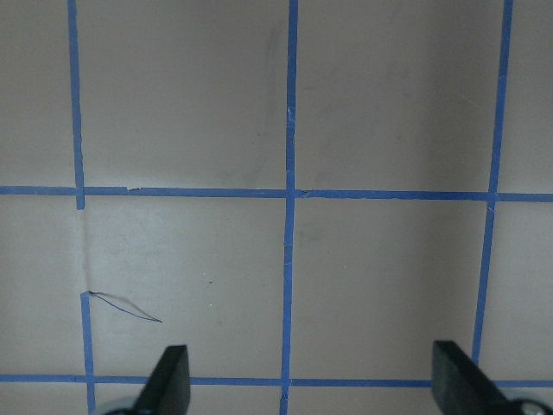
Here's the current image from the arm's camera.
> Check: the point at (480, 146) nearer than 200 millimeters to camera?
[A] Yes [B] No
B
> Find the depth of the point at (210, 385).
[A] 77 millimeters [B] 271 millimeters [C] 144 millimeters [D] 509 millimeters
D
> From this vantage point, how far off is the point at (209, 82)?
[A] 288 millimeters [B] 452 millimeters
B
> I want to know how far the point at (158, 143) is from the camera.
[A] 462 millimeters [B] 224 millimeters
A
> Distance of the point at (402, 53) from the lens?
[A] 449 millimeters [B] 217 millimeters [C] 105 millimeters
A
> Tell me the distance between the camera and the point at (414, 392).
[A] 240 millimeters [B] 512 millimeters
B
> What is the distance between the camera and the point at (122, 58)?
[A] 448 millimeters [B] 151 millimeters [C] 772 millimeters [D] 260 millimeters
A
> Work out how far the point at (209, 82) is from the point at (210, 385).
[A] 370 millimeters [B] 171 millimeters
A
